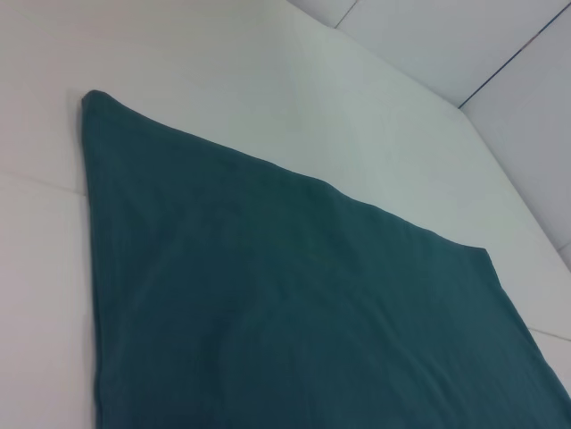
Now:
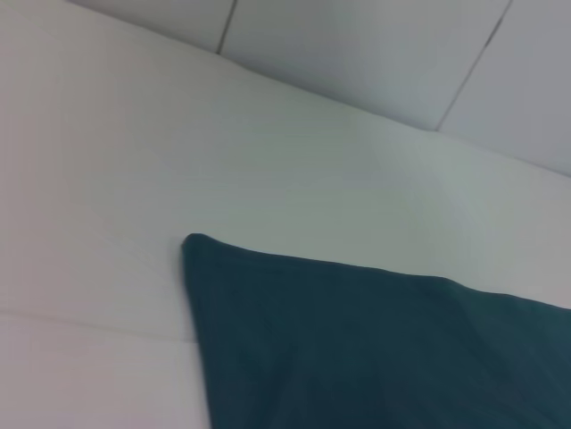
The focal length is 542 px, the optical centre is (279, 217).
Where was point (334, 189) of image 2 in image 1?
[232, 70]
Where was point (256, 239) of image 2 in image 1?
[153, 108]
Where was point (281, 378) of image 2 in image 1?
[167, 238]
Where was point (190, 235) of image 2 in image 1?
[91, 91]
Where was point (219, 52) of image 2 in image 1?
out of view
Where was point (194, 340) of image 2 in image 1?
[88, 195]
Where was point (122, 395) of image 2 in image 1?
[18, 235]
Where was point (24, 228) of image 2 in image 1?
out of view
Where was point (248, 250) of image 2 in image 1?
[145, 117]
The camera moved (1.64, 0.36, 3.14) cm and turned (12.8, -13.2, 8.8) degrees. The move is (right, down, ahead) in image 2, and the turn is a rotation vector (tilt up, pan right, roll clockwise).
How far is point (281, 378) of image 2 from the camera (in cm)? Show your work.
Match in image 1: (167, 238)
Lens distortion: small
With the camera's turn undone = (167, 238) rotated by (-12.8, 13.2, -8.8) degrees = (306, 369)
Shift in x = 306 - 281 = 25 px
Pixels from centre = 306 - 279 = 27 px
Depth = (focal length × move right - pixels from centre × move ahead) / shift = (542 × 1.64 - 27 × 3.14) / 25 = (888.88 - 84.78) / 25 = 804.1 / 25 = 32.2 cm
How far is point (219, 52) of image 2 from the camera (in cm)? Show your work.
Match in image 1: out of view, so can't triangulate
Depth ≈ 74.7 cm
